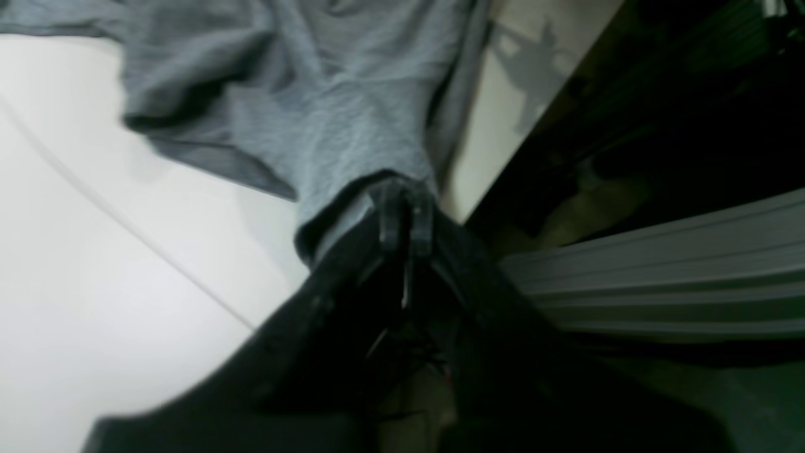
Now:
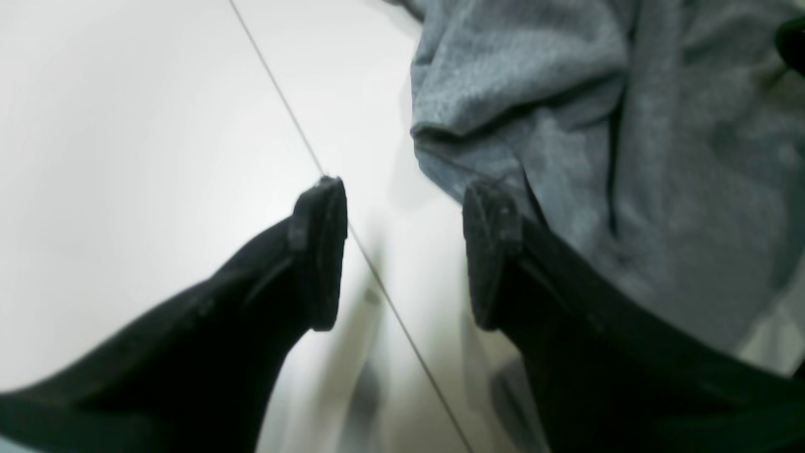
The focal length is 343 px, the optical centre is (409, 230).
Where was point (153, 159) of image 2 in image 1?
out of view
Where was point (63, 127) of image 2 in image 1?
out of view
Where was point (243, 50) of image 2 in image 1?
out of view
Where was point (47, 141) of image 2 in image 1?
out of view
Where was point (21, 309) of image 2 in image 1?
out of view
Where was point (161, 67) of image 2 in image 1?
out of view
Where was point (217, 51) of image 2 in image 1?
out of view
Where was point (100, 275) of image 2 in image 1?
out of view
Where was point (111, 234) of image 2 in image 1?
out of view
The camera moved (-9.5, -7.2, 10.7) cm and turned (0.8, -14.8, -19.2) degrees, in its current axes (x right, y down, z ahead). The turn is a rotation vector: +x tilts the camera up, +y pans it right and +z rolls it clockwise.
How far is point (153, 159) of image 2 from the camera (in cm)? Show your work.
In image 1: out of view, so can't triangulate
Depth ≈ 19.7 cm
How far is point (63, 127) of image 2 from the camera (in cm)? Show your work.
In image 1: out of view, so can't triangulate
Depth ≈ 19.5 cm
